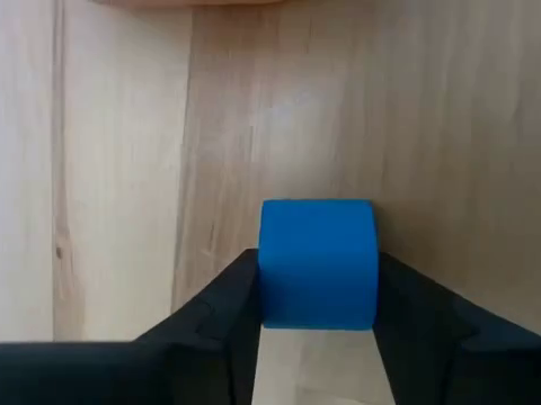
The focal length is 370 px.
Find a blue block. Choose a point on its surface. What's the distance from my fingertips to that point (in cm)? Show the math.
Where the fingertips would meet: at (309, 270), depth: about 11.0 cm
Blue block: at (319, 241), depth: about 9.4 cm
Forward = object depth - fingertip depth = 9.4 - 11.0 = -1.6 cm
Right of the fingertips: about 0.1 cm
Down from the fingertips: about -1.0 cm
Total distance = sqrt(forward^2 + right^2 + down^2) = sqrt((-1.6)^2 + 0.1^2 + (-1.0)^2) = 1.9 cm
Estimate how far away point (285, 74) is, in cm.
10.3
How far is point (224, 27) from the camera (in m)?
0.103
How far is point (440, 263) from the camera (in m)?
0.104
